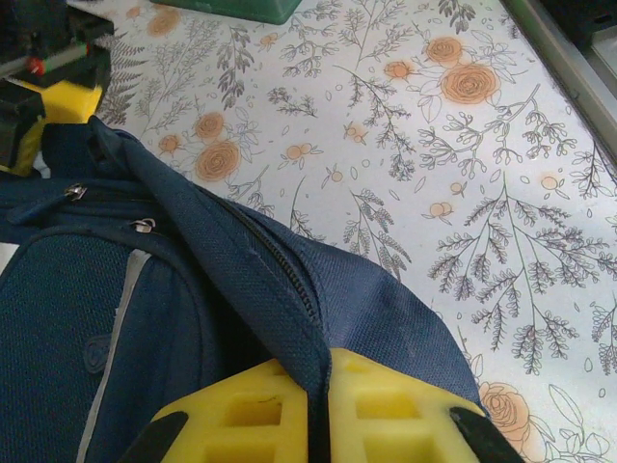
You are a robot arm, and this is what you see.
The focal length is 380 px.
camera range to the point at (x=191, y=153): 31.6 centimeters
distance camera to the point at (x=366, y=251): 24.3 centimeters
closer to camera (the point at (x=333, y=214) vs the point at (x=598, y=391)): The point at (x=598, y=391)
range to the point at (x=528, y=17): 28.8 centimeters
dist the point at (x=180, y=139) to the point at (x=528, y=17): 29.7 centimeters
the point at (x=180, y=139) z-depth: 32.6 centimeters
measured depth of the point at (x=522, y=19): 28.9 centimeters
